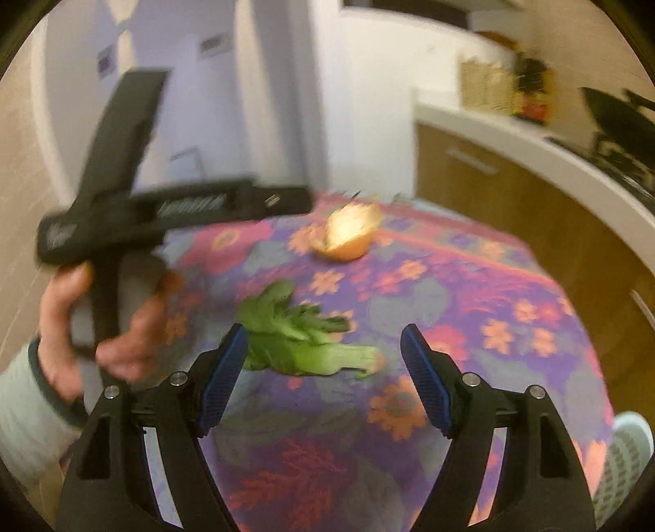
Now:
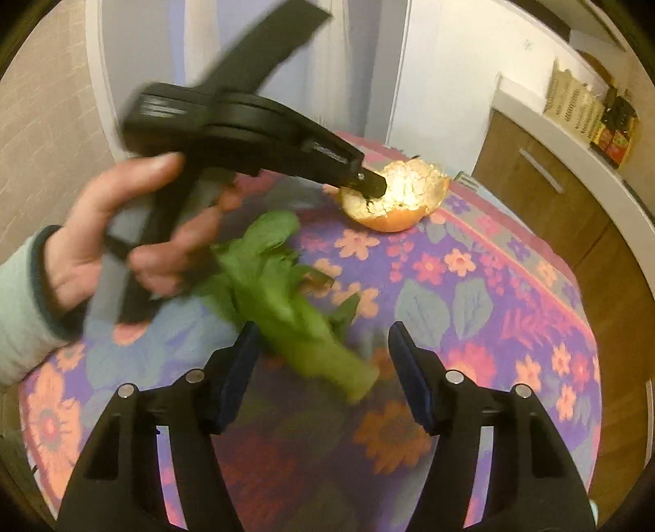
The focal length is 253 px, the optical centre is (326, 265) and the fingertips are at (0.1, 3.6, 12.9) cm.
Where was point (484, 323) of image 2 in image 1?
[445, 308]
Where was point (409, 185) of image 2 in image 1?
[352, 226]
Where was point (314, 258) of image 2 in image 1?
[299, 301]
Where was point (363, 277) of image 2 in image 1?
[339, 305]
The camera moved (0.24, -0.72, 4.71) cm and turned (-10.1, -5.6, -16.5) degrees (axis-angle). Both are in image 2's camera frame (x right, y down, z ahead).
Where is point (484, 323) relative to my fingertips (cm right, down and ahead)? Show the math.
In image 1: (445, 308)
Lens distortion: too large to triangulate
Depth ≈ 14.2 cm
Right of the camera ≈ 10.6 cm
Down from the camera ≈ 3.9 cm
From the fingertips = (right, down, depth) - fingertips = (10.6, 3.9, 14.2) - (0.1, 3.6, 12.9) = (10.5, 0.3, 1.3) cm
Between the fingers? no
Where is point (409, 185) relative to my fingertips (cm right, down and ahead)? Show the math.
In image 1: (352, 226)
Lens distortion: too large to triangulate
Depth ≈ 18.1 cm
Right of the camera ≈ 6.4 cm
Down from the camera ≈ -6.2 cm
From the fingertips = (right, down, depth) - fingertips = (6.4, -6.2, 18.1) - (0.1, 3.6, 12.9) = (6.3, -9.8, 5.2) cm
Between the fingers? no
